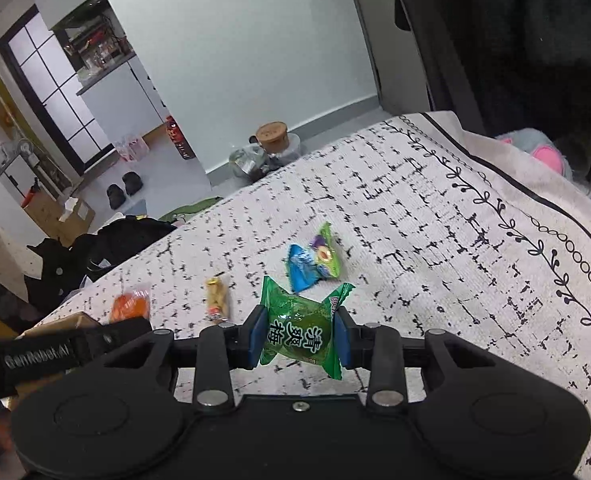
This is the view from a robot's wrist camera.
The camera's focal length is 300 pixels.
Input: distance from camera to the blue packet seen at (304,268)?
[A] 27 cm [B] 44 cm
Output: [A] 27 cm
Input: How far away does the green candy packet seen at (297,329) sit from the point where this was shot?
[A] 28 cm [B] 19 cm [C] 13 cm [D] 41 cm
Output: [C] 13 cm
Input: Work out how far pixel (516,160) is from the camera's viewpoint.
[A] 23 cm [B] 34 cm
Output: [A] 23 cm
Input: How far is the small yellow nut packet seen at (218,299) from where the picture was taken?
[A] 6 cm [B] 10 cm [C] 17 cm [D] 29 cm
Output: [D] 29 cm
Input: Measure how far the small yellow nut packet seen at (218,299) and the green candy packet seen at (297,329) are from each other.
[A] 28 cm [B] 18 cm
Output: [B] 18 cm
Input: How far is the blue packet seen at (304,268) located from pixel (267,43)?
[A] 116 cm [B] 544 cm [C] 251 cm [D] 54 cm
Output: [A] 116 cm
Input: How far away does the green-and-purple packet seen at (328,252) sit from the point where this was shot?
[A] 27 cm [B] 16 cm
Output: [A] 27 cm
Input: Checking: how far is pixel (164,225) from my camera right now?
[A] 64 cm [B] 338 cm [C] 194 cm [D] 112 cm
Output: [D] 112 cm
